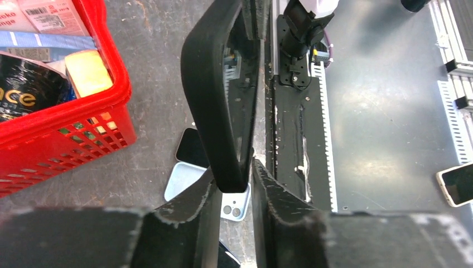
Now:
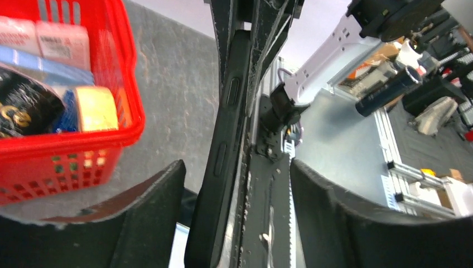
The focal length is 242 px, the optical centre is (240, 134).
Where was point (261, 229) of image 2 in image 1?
[296, 162]
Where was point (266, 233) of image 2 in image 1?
[301, 165]
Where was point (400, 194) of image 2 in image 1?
[464, 98]
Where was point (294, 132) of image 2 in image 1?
[321, 51]
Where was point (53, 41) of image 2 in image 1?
[39, 12]
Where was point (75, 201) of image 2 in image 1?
[113, 163]
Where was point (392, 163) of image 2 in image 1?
[454, 63]
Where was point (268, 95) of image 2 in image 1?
[282, 14]
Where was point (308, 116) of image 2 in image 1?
[338, 29]
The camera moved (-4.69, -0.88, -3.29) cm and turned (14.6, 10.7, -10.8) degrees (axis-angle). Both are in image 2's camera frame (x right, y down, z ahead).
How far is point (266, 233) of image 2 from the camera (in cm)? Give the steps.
Match in image 1: (301, 165)
Lens distortion: small
Without the rotation = (301, 165) rotated by (-14.6, -10.7, 10.8) degrees = (244, 237)
Shift in x = 244 - 266 = -22 px
Pixels from centre = 244 - 240 = 4 px
Depth = (focal length * move right - pixels from centre * move ahead) / shift = (242 * (-4.69) - 4 * (-3.29)) / (-22) = (-1134.98 - (-13.16)) / (-22) = -1121.82 / (-22) = 51.0 cm
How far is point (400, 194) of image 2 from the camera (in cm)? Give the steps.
Match in image 1: (464, 98)
Lens distortion: small
Without the rotation = (464, 98) rotated by (-14.6, -10.7, 10.8) degrees = (391, 194)
Shift in x = 391 - 400 = -9 px, too small to triangulate
Depth by eye ~ 74.2 cm
